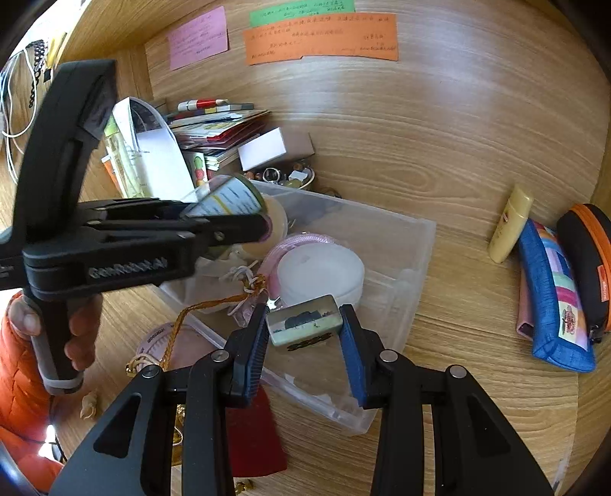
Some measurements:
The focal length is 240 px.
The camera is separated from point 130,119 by 174 millimetres.
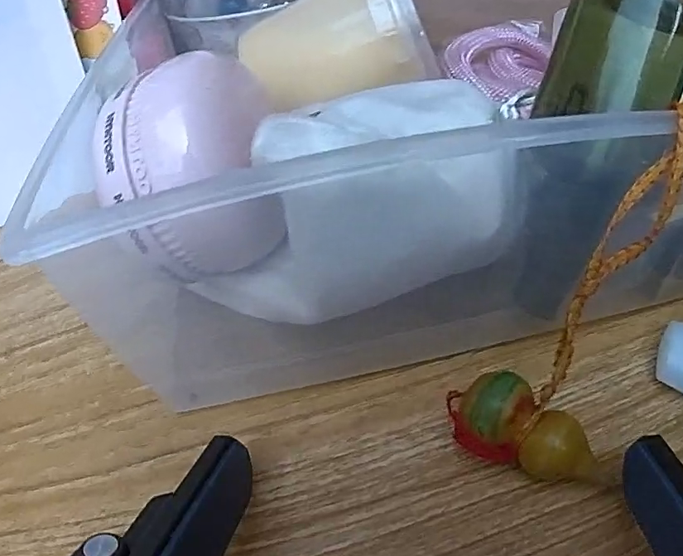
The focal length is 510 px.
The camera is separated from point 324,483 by 121 millimetres.
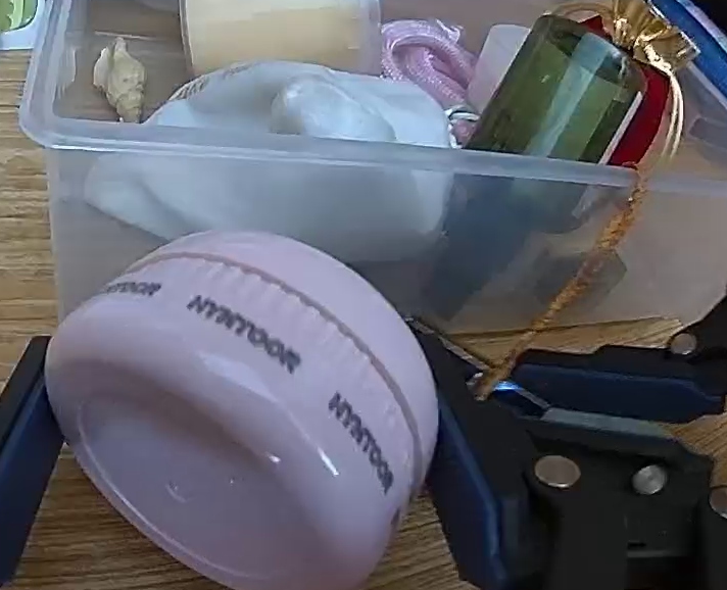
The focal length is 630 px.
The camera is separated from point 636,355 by 157 millimetres.
